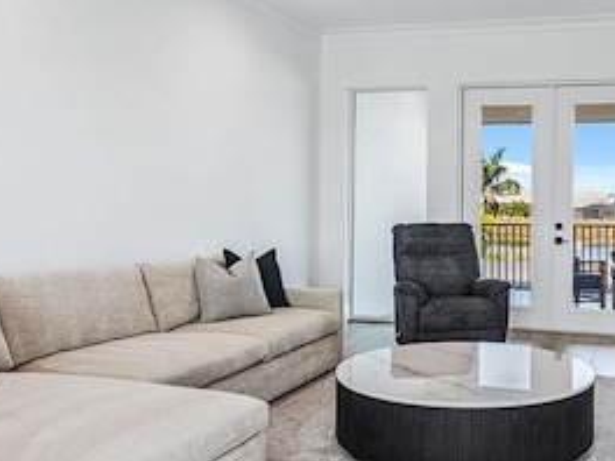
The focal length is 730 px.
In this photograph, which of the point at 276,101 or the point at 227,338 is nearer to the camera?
the point at 227,338

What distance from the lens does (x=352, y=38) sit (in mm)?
6707

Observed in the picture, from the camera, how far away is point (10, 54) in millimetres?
3884

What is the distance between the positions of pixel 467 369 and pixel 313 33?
405 centimetres

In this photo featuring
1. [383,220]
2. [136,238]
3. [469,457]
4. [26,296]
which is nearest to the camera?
[469,457]

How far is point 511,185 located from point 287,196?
195 centimetres

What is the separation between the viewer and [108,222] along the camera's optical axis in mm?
4472

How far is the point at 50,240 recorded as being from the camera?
4122 millimetres

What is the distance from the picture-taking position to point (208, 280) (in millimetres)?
4612

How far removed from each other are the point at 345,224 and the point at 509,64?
206 cm

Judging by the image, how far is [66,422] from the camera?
251 cm

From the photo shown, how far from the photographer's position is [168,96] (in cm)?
491

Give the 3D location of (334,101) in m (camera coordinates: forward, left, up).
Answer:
(6.80, -0.28, 1.19)

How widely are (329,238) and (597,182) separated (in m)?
2.46

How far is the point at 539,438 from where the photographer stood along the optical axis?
288cm

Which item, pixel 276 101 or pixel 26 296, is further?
pixel 276 101

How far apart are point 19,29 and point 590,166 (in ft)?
14.2

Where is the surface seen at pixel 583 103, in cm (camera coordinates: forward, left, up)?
(592, -236, 109)

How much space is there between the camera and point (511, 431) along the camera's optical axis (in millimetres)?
2859

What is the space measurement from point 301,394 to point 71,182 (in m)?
1.73

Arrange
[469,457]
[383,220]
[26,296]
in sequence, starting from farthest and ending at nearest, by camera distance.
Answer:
[383,220] → [26,296] → [469,457]

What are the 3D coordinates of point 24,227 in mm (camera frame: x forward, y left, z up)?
(3982, 1356, 22)

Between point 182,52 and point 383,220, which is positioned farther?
point 383,220
